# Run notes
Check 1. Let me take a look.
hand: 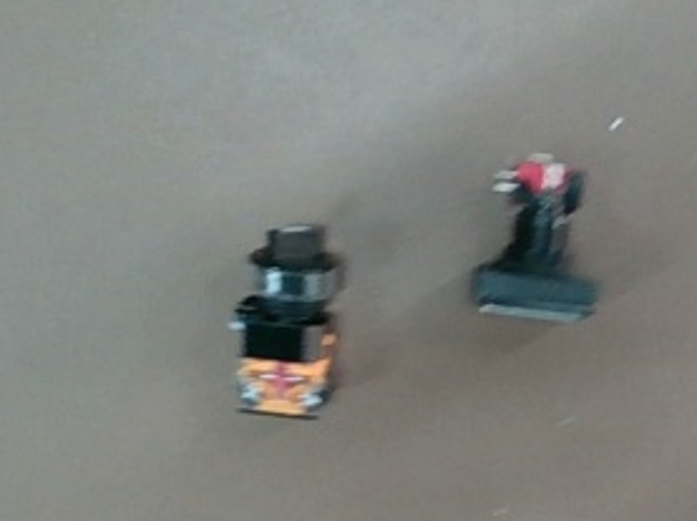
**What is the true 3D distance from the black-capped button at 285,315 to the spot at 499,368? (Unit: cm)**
9.7 cm

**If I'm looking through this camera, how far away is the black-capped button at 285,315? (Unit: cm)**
41.0 cm

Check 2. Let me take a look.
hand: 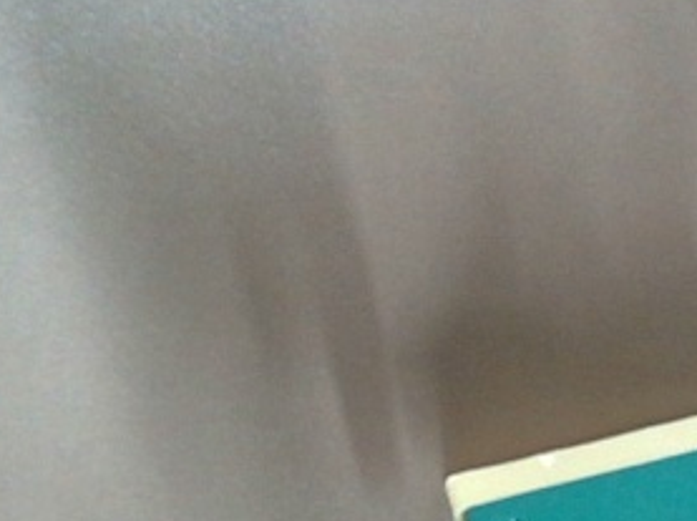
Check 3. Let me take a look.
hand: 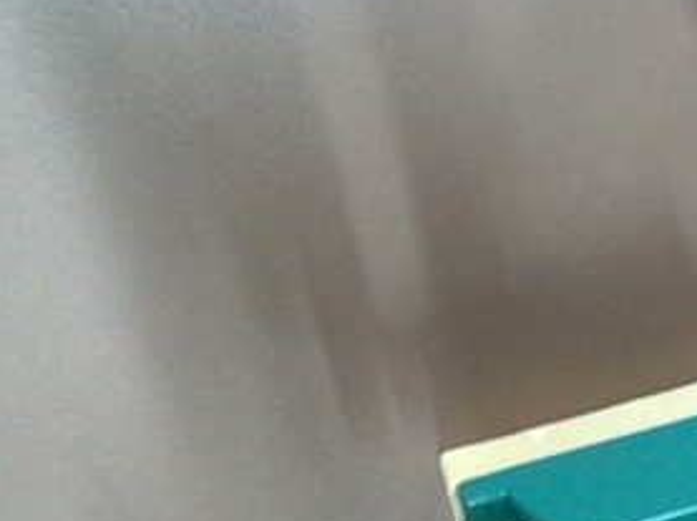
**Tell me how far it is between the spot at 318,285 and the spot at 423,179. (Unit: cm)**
2.8 cm

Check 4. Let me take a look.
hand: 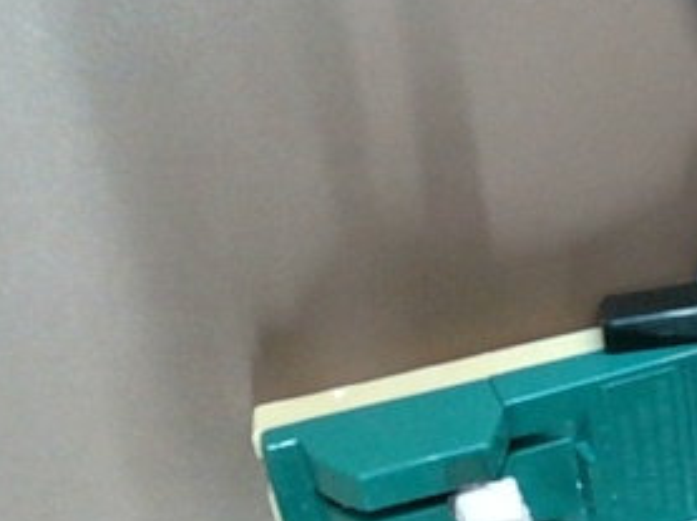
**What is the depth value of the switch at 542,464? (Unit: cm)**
20.5 cm

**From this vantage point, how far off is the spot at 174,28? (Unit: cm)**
21.2 cm

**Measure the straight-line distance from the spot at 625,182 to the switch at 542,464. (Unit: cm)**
6.9 cm

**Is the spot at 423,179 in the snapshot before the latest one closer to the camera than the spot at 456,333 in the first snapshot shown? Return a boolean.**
true

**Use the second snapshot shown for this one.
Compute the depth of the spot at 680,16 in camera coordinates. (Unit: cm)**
17.3 cm

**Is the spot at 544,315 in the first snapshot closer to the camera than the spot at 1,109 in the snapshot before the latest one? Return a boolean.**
false

